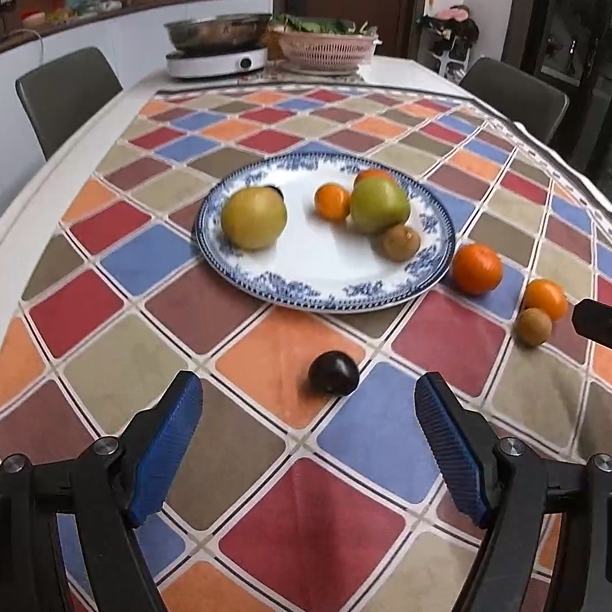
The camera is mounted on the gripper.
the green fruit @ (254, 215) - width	1.9 in.
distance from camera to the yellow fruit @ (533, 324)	8.1 in.
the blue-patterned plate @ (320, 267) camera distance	10.1 in.
